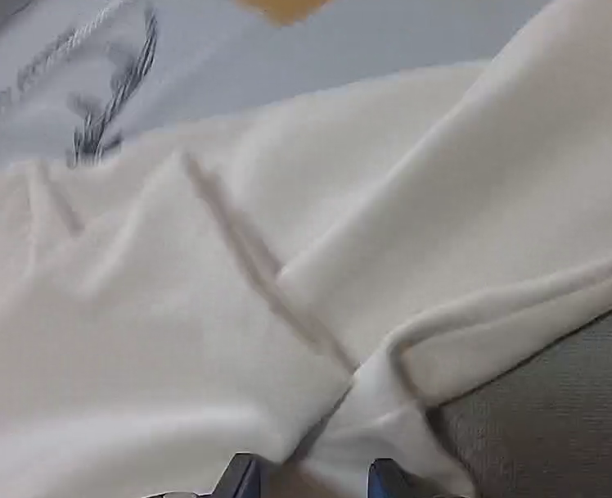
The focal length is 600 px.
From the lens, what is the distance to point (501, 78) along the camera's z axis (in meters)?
0.192

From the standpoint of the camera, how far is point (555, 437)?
155 millimetres

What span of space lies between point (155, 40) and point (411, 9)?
128 mm

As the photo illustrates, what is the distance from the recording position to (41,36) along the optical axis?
33.8cm

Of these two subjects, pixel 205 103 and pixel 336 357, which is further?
pixel 205 103

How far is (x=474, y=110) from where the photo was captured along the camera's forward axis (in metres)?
0.191

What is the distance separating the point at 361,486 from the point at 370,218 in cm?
8.1

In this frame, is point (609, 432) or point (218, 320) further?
point (218, 320)

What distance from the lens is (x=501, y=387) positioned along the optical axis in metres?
0.167

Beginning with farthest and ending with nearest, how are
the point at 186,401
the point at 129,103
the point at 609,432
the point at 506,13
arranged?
1. the point at 129,103
2. the point at 506,13
3. the point at 186,401
4. the point at 609,432

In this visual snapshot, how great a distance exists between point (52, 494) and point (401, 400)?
128 millimetres

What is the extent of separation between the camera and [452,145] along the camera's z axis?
0.190m

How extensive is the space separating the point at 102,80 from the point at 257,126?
104mm

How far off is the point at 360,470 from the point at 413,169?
9.3 centimetres

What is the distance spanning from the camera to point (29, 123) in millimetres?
299

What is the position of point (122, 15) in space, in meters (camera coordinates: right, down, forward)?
(-0.101, -0.132, 0.315)

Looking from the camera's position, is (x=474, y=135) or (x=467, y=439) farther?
(x=474, y=135)

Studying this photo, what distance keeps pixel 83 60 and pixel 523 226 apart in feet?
0.802

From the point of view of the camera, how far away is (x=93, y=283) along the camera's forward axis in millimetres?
223

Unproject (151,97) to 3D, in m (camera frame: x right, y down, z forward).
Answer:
(-0.070, -0.071, 0.273)

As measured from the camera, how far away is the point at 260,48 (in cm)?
26.4

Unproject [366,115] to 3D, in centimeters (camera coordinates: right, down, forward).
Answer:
(2.2, -5.0, 22.7)

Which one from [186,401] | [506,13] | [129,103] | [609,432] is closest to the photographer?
[609,432]
